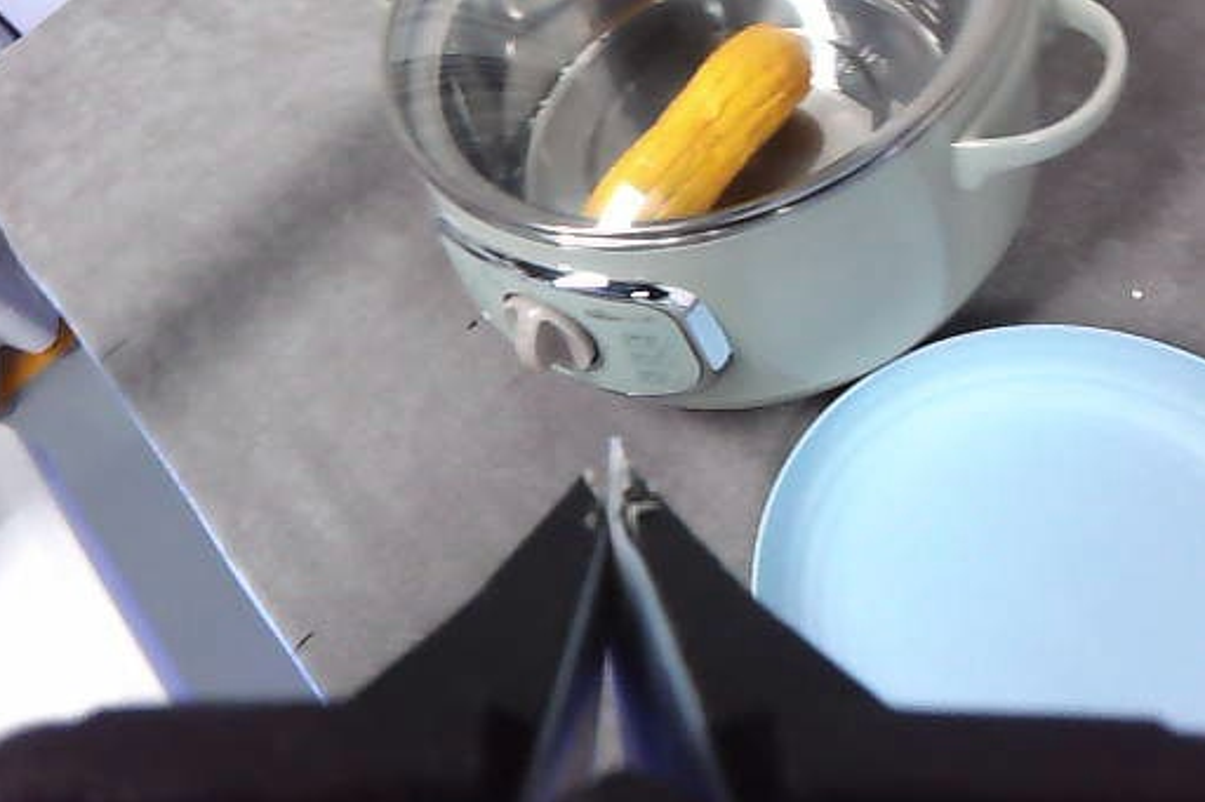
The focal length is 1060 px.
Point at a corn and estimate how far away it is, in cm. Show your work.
Pixel: (737, 99)
Edge pixels: (669, 104), (741, 168)
Size in the image = √((741 − 669)² + (168 − 104)²) = 96 px
Real size ≈ 3.9 cm
Distance = focal length × real size ÷ size in the image = 1060 × 3.9 ÷ 96 = 43.1 cm
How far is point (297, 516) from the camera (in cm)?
47.9
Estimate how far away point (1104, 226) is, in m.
0.439
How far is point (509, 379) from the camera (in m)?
0.486
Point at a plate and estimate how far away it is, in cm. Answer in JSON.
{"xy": [1046, 520], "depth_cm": 37.8}
